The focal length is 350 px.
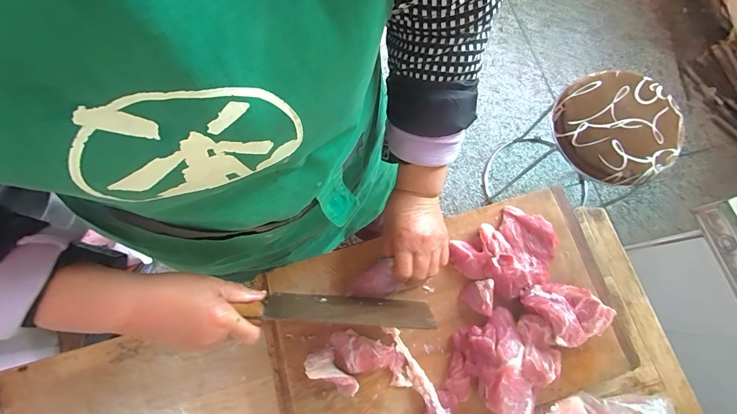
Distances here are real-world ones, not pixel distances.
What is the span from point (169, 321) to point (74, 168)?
7.37 inches

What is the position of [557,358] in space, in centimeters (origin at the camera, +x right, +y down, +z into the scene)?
(21.5, 17.3, 40.5)

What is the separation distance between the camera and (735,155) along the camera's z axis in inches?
52.35

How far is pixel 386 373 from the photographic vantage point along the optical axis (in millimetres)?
424

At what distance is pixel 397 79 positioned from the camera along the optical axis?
36.5 centimetres

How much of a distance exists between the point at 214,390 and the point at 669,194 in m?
1.563

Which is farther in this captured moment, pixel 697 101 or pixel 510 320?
pixel 697 101

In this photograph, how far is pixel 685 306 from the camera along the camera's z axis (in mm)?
769

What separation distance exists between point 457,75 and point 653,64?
1.603 metres

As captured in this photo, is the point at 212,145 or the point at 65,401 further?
the point at 65,401

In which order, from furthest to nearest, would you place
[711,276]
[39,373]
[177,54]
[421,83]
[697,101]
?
[697,101]
[711,276]
[39,373]
[421,83]
[177,54]

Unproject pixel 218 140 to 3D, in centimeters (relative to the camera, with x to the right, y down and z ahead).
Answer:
(-7.8, -3.5, 18.4)

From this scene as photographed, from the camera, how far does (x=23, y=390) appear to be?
462 mm

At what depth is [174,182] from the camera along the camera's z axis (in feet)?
0.674

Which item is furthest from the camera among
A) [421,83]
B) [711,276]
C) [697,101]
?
[697,101]

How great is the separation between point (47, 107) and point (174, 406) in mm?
447

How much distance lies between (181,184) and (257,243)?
16.9cm

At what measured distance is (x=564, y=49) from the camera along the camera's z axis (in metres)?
1.506

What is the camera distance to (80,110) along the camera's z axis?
14.9cm

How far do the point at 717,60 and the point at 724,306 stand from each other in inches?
49.36

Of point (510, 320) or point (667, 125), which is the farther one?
point (667, 125)

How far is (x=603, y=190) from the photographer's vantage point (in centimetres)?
130.1

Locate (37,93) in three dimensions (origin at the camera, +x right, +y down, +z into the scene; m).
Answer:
(-0.130, -0.045, 0.139)
